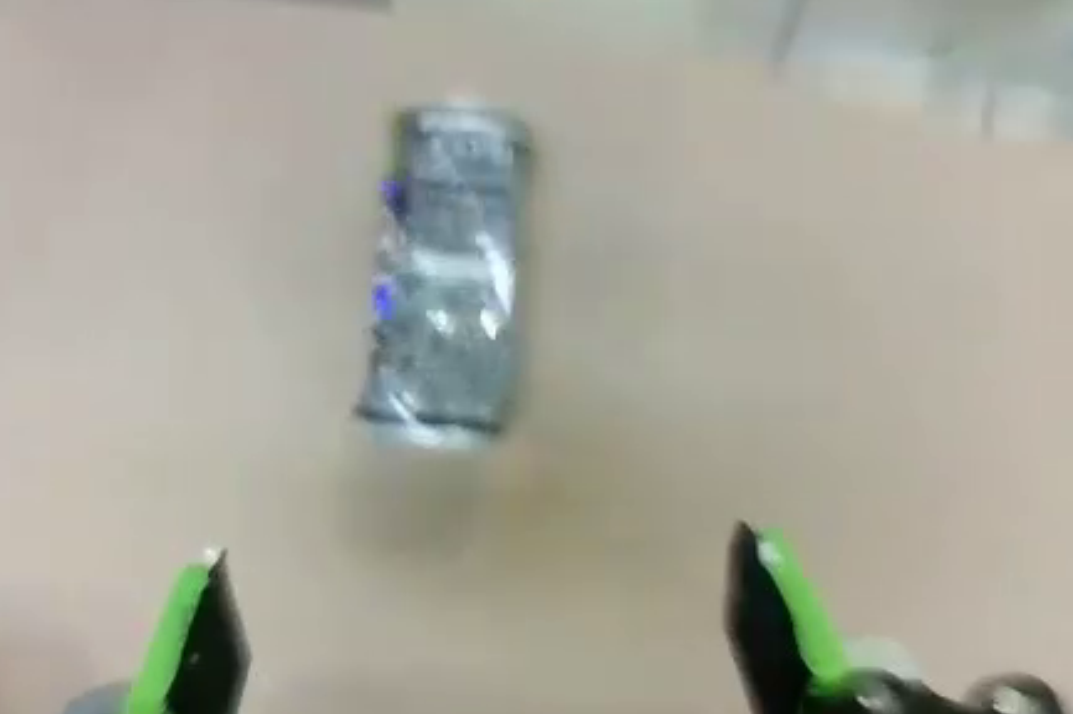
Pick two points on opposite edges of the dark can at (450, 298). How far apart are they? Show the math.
Physical size ≈ 10.9 cm
Endpoints: (433, 443), (474, 104)
Apparent size = √((474 - 433)² + (443 - 104)²) = 341 px
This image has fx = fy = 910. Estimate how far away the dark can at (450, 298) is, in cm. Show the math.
Depth = focal length · physical size / apparent size = 910 · 10.9 / 341 = 29.1 cm
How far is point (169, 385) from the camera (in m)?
0.332
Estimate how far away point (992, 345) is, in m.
0.321
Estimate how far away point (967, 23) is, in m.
1.128
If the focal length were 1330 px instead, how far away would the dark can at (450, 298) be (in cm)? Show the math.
Depth = focal length · physical size / apparent size = 1330 · 10.9 / 341 = 42.5 cm
